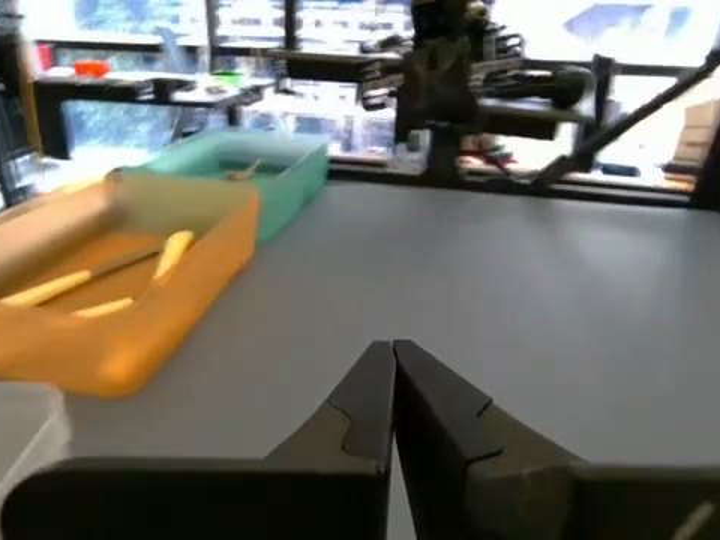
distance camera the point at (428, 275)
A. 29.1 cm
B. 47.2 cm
B
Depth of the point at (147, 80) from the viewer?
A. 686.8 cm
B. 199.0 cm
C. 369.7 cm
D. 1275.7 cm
B
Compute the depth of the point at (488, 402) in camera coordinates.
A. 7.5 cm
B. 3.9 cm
A
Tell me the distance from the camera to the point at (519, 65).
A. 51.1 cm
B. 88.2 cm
A
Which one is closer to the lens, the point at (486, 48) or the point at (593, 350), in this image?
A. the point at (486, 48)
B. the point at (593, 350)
B
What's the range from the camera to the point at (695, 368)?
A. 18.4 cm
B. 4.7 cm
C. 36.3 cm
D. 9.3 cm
C
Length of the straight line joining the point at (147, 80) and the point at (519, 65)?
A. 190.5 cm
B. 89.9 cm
A
